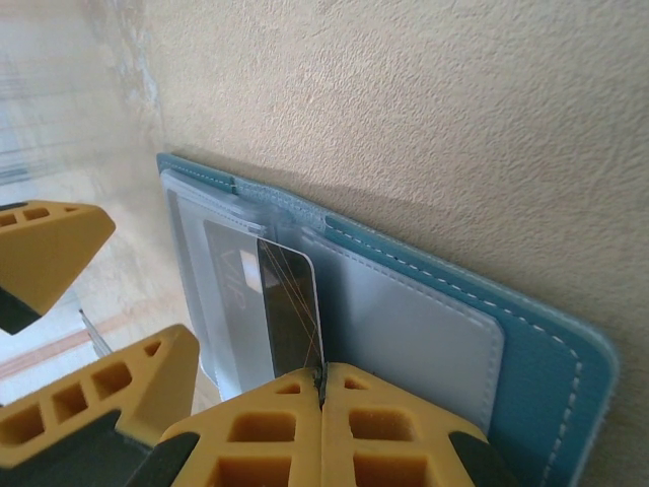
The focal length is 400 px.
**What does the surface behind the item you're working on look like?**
Beige and lightly textured

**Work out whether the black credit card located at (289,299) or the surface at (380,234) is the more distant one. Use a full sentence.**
For the black credit card located at (289,299) versus the surface at (380,234), the deeper object is the black credit card located at (289,299).

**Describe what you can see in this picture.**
Yellow gripper fingers are at a dark card with thin gold lines that sits partly inside a clear pocket of an open blue-teal card holder with white stitching.

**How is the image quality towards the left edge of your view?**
Blurry and washed out

